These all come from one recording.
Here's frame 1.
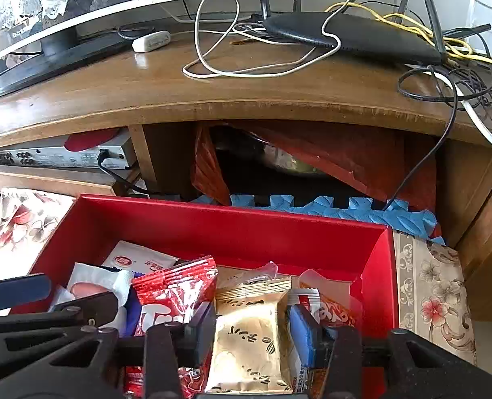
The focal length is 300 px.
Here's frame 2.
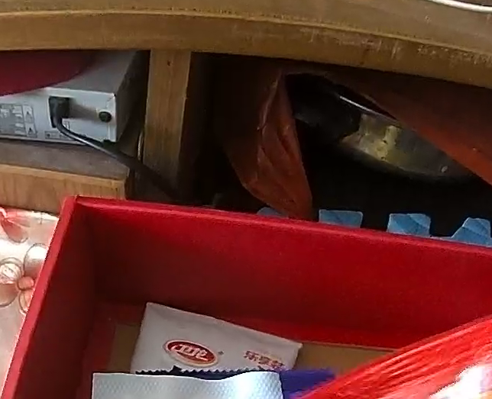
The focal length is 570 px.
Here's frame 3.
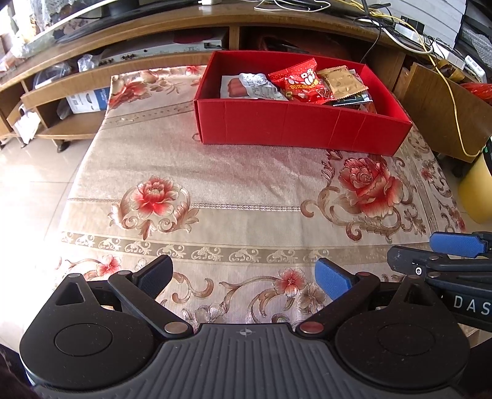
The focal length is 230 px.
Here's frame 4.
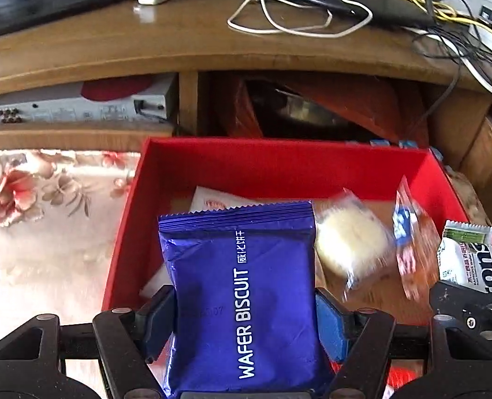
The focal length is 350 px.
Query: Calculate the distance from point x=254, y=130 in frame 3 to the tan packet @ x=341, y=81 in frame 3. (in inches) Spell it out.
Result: Six inches
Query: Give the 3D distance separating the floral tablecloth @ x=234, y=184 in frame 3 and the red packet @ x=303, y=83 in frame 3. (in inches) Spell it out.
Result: Seven inches
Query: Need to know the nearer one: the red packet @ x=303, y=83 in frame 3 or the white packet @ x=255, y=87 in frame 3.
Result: The white packet
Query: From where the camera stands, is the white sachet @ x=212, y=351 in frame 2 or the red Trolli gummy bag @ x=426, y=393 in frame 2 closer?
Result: The red Trolli gummy bag
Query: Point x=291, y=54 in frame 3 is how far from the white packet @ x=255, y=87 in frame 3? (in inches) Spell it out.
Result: Six inches
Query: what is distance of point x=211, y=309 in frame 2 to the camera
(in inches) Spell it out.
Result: Ten inches
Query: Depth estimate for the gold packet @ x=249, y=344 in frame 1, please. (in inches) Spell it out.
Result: Six inches
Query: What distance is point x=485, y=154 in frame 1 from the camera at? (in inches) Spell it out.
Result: Eleven inches
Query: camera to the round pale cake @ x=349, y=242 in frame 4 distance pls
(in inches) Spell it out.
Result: Eleven inches
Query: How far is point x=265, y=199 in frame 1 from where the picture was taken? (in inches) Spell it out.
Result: Fourteen inches
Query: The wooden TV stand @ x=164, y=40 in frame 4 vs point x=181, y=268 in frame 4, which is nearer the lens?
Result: Point x=181, y=268 in frame 4
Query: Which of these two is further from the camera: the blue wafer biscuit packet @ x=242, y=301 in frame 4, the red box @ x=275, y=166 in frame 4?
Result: The red box
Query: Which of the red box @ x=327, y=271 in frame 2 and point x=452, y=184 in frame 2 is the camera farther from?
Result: Point x=452, y=184 in frame 2
